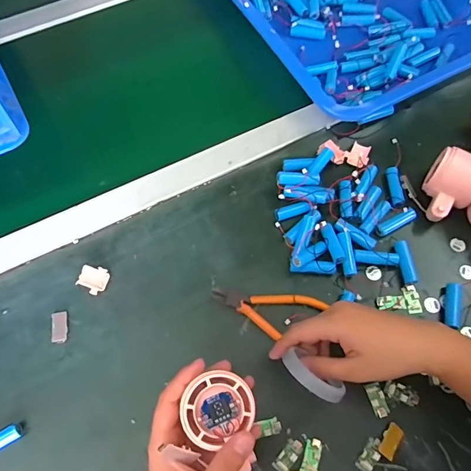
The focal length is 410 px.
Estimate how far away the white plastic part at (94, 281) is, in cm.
43.9
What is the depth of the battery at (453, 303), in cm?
42.8
